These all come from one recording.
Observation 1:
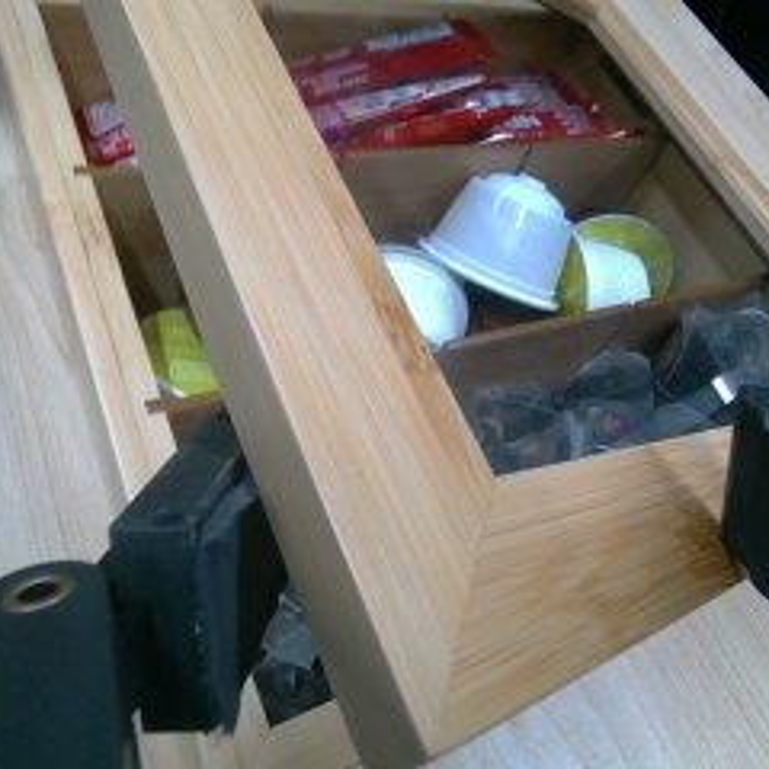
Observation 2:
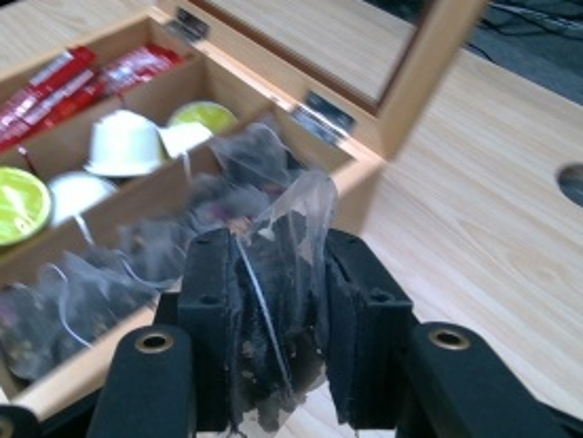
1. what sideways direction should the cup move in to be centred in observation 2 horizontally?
Right.
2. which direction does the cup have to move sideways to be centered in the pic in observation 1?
Left.
